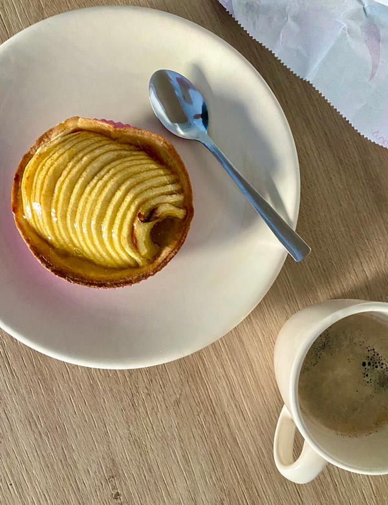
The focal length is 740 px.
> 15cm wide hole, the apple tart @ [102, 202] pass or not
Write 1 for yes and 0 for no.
1
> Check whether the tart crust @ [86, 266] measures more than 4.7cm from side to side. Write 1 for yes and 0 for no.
1
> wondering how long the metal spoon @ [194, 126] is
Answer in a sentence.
At full length, the metal spoon @ [194, 126] measures close to 13.5cm.
